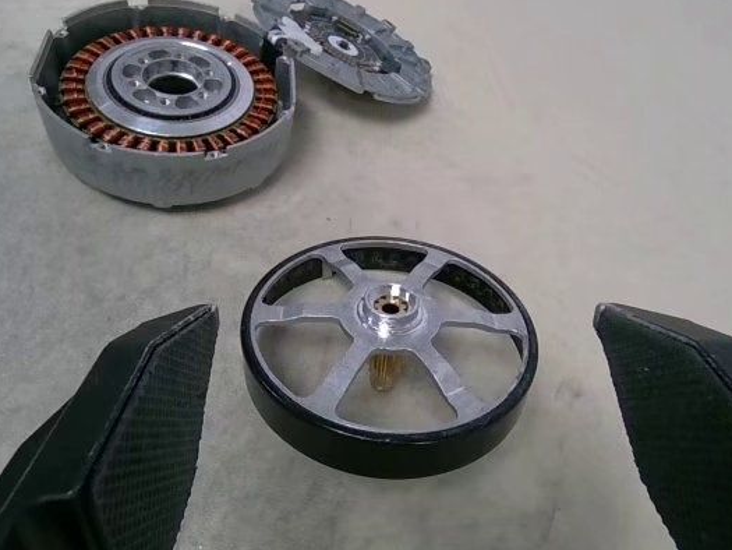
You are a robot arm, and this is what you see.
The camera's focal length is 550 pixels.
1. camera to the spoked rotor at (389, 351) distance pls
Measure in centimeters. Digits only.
15.1
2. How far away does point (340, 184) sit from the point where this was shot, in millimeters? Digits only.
212
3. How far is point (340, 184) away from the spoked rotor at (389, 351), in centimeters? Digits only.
8.4
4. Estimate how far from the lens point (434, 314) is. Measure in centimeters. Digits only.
15.9
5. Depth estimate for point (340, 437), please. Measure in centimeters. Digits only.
13.1
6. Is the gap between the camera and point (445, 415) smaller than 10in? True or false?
true
